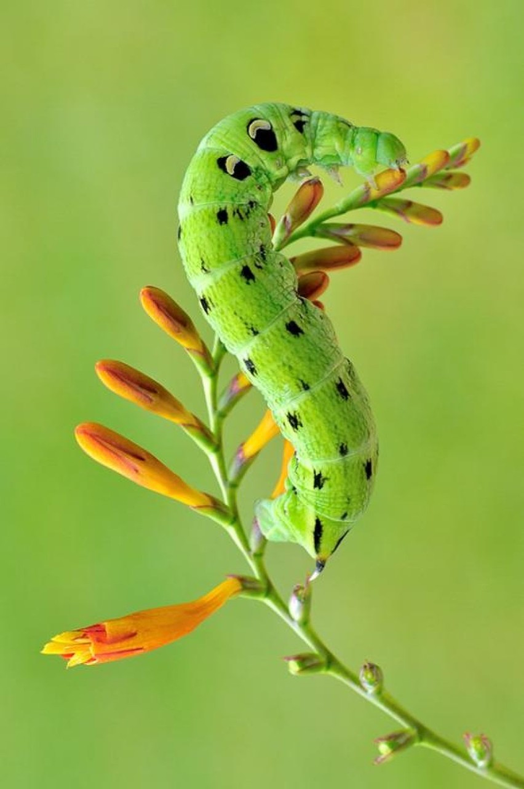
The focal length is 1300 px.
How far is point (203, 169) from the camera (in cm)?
16.7
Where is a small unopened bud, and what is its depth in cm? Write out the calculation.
Position in the image: (139, 466)
Endpoints: (77, 428), (220, 514)
Size in pixels = √((220 − 77)² + (514 − 428)²) = 167 px
Actual size ≈ 2.0 cm
Depth = focal length × actual size / size in pixels = 1300 × 2.0 / 167 = 15.6 cm
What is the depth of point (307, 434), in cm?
16.5
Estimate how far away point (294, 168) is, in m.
0.173
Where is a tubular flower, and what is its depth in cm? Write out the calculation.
Position in the image: (138, 630)
Endpoints: (42, 653), (240, 590)
Size in pixels = √((240 − 42)² + (653 − 590)²) = 208 px
Actual size ≈ 2.5 cm
Depth = focal length × actual size / size in pixels = 1300 × 2.5 / 208 = 15.6 cm
